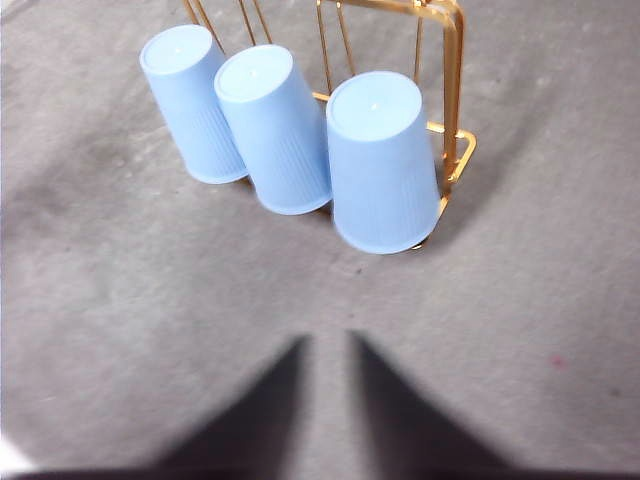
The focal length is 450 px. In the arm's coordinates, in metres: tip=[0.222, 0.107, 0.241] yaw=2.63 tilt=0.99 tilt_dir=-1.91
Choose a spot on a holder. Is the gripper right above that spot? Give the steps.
Holder: at (441, 15)
Where the gripper would land: (411, 466)
Error right in the image ≈ 0.055 m
Error up in the image ≈ 0.204 m
Image right, in the arm's axes = (cos(yaw), sin(yaw)) = (cos(2.63), sin(2.63)) = (-0.872, 0.490)
Image up, in the arm's axes = (-sin(yaw), cos(yaw)) = (-0.490, -0.872)
Move = error right × image right + error up × image up = 0.055 × (-0.872, 0.490) + 0.204 × (-0.490, -0.872) = (-0.148, -0.151) m
New position = tip + move = (0.222, 0.107) + (-0.148, -0.151) = (0.074, -0.044) m
Distance to move = √((-0.148)² + (-0.151)²) = 0.211 m
Lined up (within 0.02 m)? 0.211 ≥ 0.02, so no
